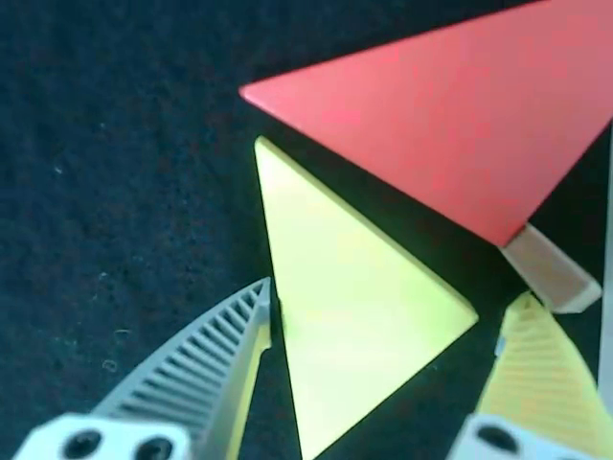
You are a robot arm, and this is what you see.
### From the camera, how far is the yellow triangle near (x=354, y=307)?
roughly 11.2 centimetres

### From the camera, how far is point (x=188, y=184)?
roughly 10.6 centimetres

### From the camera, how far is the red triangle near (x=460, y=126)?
roughly 8.9 centimetres

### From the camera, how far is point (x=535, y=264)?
roughly 9.5 centimetres

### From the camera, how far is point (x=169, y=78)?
roughly 9.6 centimetres

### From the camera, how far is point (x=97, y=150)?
roughly 10.3 centimetres

